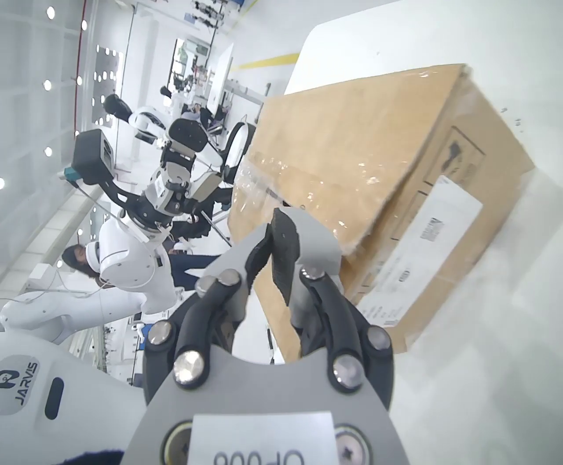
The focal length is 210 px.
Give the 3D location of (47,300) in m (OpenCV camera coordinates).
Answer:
(-0.530, 0.181, 0.454)

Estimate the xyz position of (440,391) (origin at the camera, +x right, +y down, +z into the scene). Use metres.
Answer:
(0.174, 0.176, 0.201)

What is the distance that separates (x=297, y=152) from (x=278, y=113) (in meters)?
0.096

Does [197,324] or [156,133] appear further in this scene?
[156,133]

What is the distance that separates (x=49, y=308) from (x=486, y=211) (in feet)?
2.546

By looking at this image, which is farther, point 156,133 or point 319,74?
point 156,133

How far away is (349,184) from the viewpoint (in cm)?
14.3

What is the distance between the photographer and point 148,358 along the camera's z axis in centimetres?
6.1

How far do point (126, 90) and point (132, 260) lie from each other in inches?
294.42

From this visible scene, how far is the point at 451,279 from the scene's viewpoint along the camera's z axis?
0.624ft

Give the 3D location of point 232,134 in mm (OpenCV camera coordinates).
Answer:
(-465, -977, 2304)

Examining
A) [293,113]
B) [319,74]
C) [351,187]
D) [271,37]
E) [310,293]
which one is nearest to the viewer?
[310,293]

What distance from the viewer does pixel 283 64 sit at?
7.170 feet

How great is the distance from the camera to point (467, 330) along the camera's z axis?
0.192 m

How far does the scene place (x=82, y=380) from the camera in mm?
355

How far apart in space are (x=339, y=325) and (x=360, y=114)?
0.465 feet

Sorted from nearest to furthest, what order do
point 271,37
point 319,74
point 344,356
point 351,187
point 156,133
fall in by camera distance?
1. point 344,356
2. point 351,187
3. point 319,74
4. point 156,133
5. point 271,37

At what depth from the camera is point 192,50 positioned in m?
5.408

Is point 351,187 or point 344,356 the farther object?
point 351,187

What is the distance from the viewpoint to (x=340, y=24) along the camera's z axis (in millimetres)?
446

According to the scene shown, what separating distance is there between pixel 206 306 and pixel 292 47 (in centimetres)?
271.2

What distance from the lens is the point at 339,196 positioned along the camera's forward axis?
148mm

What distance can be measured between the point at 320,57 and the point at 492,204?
530 mm
